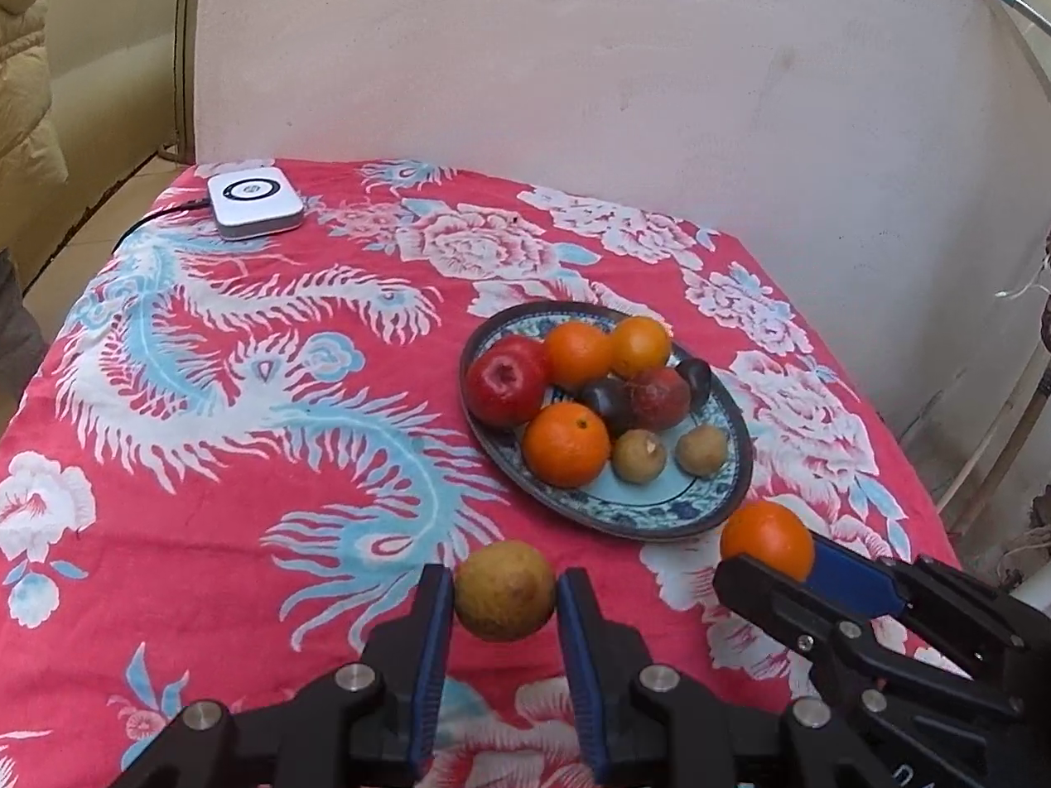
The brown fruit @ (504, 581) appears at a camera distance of 11.7 centimetres.
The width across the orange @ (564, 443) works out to 3.3 centimetres.
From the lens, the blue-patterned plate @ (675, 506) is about 21.1 centimetres away.
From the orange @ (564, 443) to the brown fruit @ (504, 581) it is 8.2 centimetres.
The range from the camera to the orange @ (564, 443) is 18.8 centimetres.
